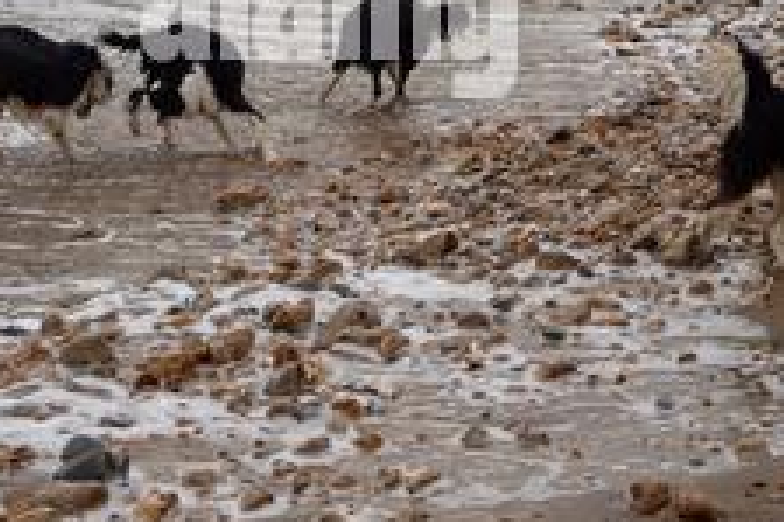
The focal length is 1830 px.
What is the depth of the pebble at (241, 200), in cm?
955.5
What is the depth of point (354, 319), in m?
7.293
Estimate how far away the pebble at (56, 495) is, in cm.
559.4
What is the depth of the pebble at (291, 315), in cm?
732.0
